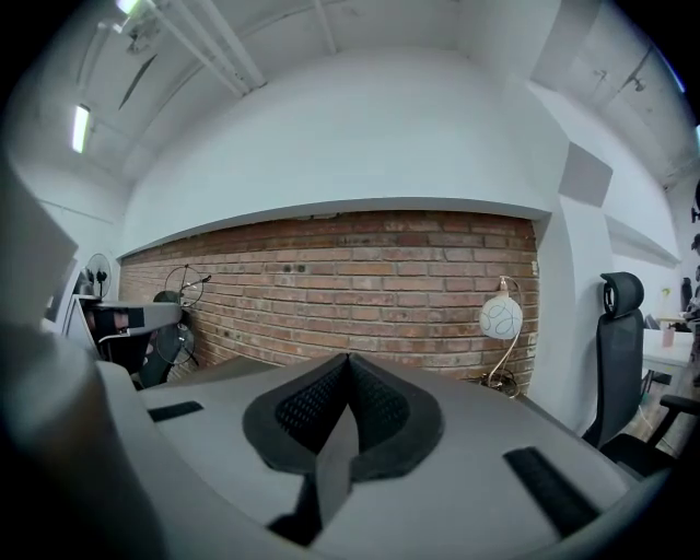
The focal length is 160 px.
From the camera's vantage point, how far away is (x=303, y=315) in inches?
26.01

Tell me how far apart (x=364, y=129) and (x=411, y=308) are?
75.4 cm

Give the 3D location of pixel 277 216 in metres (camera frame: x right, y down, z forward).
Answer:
(-0.329, -0.269, 0.654)

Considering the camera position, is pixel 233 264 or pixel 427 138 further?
pixel 233 264

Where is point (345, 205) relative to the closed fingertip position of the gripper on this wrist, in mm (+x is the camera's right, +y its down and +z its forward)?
(-22, -319, 465)

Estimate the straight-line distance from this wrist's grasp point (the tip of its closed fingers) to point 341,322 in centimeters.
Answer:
53.7

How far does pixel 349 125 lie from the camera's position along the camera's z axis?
0.565 meters

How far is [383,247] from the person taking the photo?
62.7 cm

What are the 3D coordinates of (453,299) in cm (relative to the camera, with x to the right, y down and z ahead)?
(37.7, 8.0, 56.0)

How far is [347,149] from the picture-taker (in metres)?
0.551

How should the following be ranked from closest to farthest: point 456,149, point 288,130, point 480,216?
point 456,149 → point 480,216 → point 288,130

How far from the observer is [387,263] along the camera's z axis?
619 mm

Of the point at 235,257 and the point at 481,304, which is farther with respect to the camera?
the point at 235,257

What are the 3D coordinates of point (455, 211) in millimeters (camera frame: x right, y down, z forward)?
(420, -271, 584)

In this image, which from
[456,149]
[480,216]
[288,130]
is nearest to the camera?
[456,149]

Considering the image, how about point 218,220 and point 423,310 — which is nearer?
point 423,310

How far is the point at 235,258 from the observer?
0.763 metres

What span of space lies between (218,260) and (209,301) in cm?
24.4

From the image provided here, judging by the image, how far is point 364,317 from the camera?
614 millimetres

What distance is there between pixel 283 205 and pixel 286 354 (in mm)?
627

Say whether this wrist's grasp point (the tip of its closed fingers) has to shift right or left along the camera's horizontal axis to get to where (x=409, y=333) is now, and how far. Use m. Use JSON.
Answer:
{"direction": "right", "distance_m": 0.218}

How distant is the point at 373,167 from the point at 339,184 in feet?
0.446

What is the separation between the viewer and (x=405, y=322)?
0.586 m

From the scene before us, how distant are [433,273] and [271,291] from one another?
0.686m

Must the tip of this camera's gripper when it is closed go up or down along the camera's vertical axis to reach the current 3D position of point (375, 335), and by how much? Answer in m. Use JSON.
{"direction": "down", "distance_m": 0.164}

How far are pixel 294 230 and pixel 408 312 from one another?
1.952 ft

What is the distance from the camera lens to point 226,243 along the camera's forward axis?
788 mm
